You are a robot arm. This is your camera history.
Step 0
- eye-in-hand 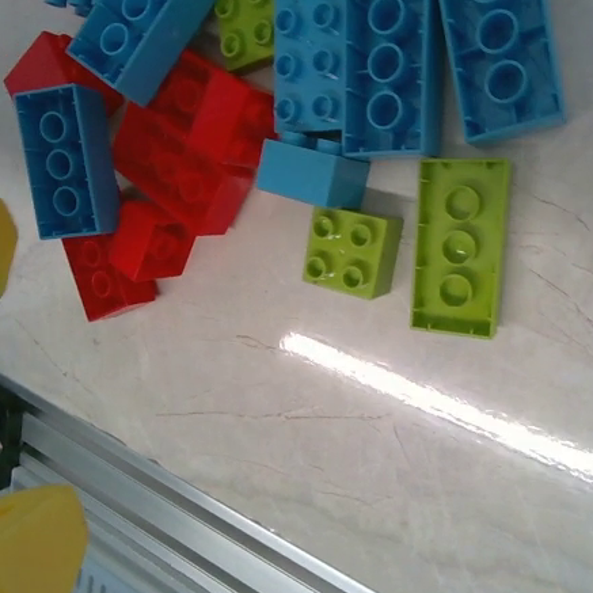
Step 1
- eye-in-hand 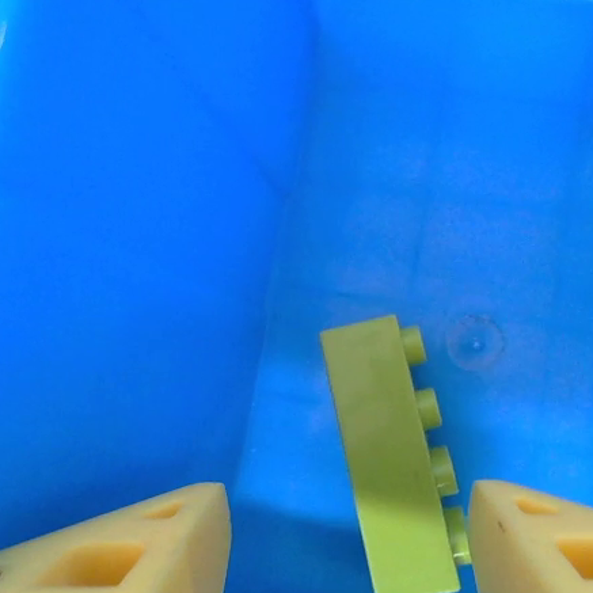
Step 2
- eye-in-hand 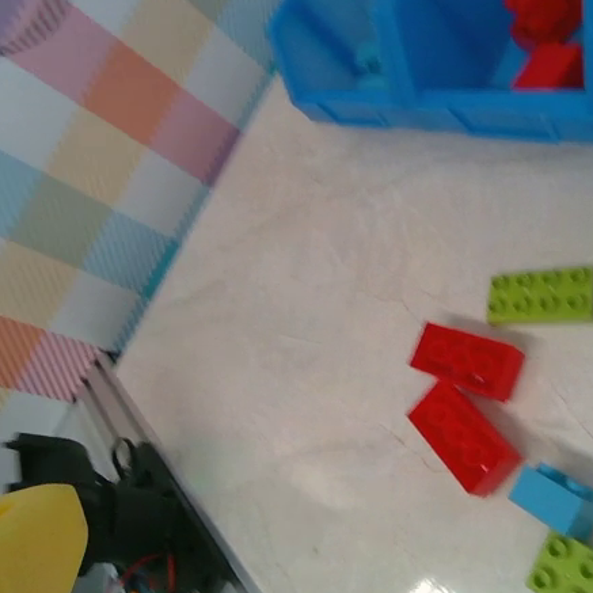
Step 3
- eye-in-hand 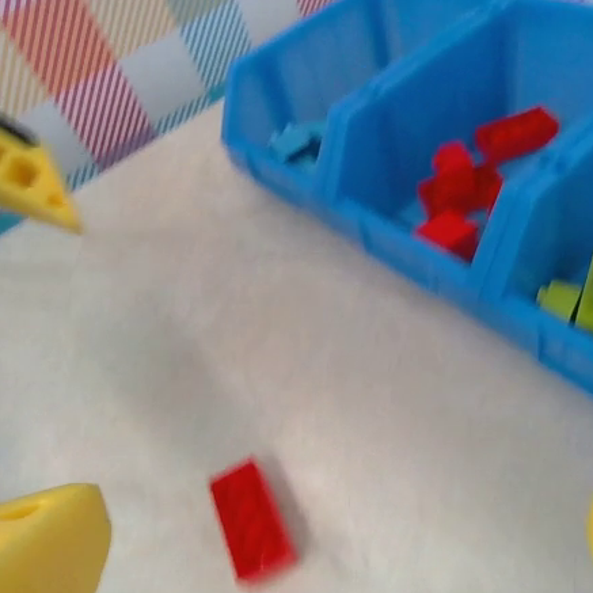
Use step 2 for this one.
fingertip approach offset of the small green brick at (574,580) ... 9.4 cm
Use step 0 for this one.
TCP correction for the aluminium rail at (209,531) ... left by 7.2 cm; down by 16.4 cm
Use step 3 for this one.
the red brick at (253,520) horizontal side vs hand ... left
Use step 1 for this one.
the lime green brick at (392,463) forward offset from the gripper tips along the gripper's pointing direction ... 2.7 cm
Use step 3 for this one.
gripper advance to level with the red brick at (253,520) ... 15.1 cm
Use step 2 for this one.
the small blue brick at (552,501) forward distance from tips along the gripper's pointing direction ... 11.5 cm
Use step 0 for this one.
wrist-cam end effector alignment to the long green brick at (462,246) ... right by 4.4 cm; up by 0.6 cm
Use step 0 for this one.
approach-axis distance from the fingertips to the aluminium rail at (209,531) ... 13.8 cm
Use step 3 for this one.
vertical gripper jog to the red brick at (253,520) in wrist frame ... down by 17.0 cm
